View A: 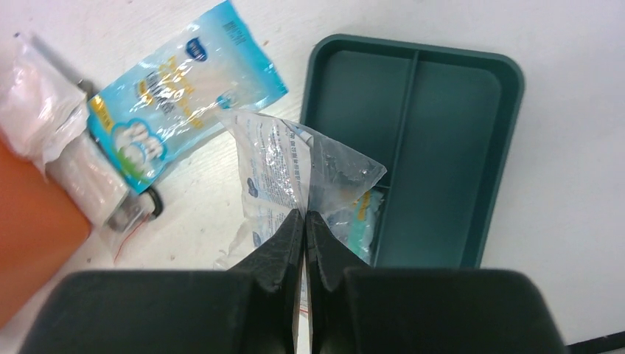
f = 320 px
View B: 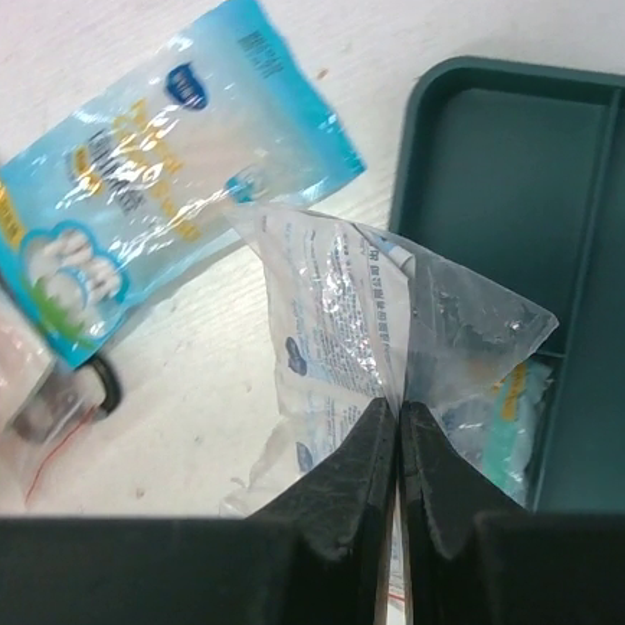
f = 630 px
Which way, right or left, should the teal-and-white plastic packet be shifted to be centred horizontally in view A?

right

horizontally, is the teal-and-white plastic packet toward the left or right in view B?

left

